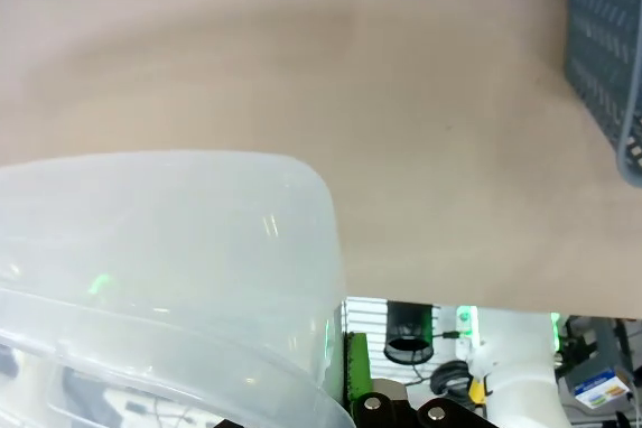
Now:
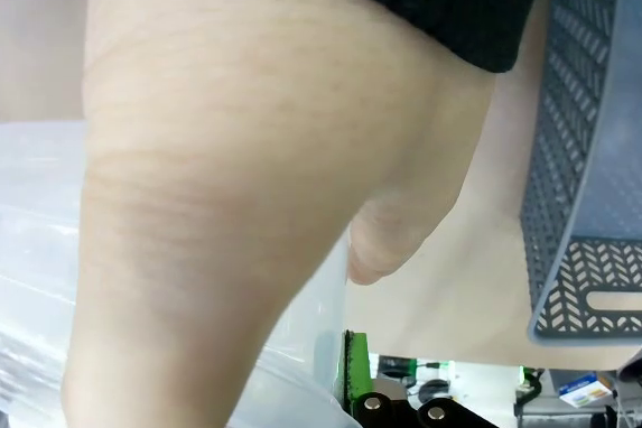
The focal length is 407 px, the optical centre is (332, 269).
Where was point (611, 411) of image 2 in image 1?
[623, 419]
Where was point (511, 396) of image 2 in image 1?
[550, 358]
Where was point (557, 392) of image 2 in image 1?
[572, 393]
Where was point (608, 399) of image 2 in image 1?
[623, 401]
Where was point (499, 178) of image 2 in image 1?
[537, 8]
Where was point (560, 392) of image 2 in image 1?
[576, 392]
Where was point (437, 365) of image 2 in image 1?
[456, 335]
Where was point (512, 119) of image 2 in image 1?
out of view
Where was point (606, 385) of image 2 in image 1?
[624, 382]
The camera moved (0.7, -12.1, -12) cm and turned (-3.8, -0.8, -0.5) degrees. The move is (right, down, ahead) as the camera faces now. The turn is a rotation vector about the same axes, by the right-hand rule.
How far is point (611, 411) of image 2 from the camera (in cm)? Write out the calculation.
Same point in image 1: (623, 419)
Lens distortion: too large to triangulate
Depth ~ 215.7 cm
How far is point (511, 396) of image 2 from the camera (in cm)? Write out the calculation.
Same point in image 1: (550, 358)
Lens distortion: too large to triangulate
Depth ~ 63.7 cm
